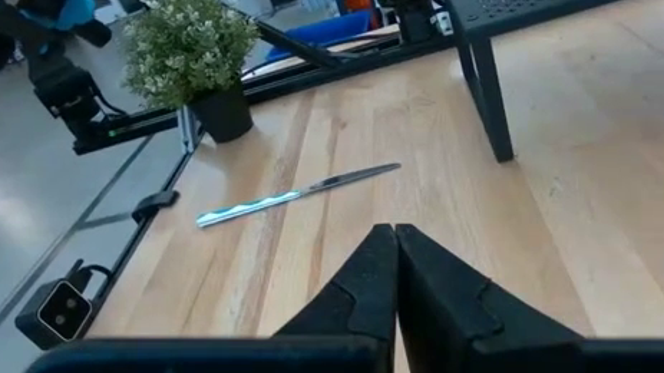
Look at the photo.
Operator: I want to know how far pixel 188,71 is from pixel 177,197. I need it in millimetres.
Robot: 159mm
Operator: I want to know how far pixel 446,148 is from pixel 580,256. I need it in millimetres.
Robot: 189mm
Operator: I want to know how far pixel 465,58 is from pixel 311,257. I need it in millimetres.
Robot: 322mm
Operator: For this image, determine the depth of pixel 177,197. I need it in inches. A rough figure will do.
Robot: 23in
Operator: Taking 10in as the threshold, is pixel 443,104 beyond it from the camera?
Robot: yes
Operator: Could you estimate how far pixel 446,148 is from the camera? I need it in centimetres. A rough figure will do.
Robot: 48cm
